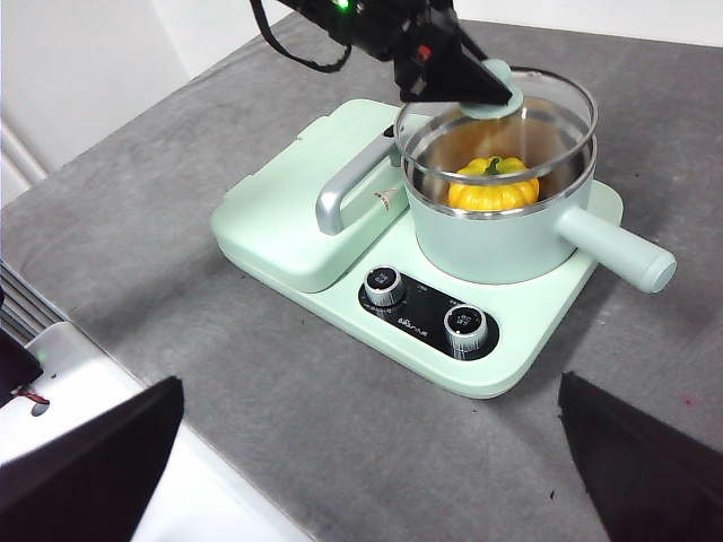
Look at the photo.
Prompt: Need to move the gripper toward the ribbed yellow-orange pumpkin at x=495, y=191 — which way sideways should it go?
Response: right

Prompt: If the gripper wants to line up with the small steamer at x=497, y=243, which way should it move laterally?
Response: right

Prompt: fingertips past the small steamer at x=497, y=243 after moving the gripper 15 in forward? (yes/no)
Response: Yes

